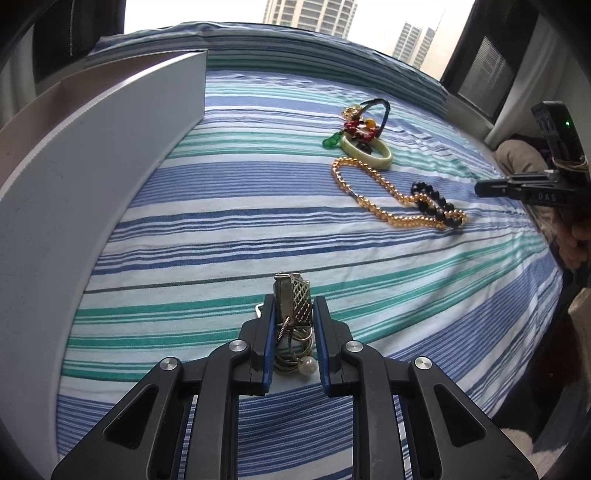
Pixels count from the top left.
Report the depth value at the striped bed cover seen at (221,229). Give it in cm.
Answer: approximately 16.8 cm
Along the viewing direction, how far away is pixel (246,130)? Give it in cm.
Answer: approximately 25.7 cm
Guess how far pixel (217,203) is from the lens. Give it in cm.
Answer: approximately 18.2 cm
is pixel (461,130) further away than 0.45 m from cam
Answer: yes
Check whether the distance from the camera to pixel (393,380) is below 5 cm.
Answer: no
